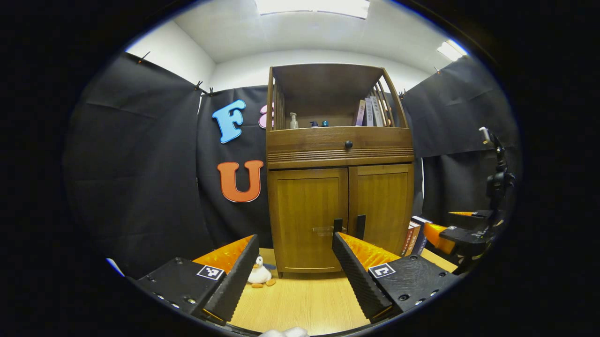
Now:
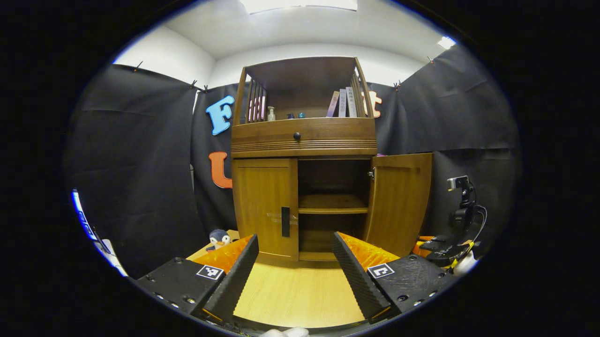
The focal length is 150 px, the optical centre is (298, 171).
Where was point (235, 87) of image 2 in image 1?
[247, 91]
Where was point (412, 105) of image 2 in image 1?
[418, 113]
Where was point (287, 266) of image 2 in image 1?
[325, 278]
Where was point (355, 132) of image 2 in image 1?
[396, 141]
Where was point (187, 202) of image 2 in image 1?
[194, 219]
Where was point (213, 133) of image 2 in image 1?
[222, 141]
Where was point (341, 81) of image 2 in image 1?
[363, 89]
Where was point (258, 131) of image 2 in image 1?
[301, 139]
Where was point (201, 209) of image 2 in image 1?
[209, 226]
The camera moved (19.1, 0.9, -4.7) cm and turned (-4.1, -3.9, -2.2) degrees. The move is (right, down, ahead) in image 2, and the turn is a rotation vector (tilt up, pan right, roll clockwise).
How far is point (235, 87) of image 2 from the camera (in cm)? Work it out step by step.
In image 1: (247, 91)
Lens distortion: too large to triangulate
Depth by eye ≈ 93.5 cm
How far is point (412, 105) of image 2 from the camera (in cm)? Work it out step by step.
In image 1: (418, 113)
Lens distortion: too large to triangulate
Depth by eye ≈ 79.3 cm
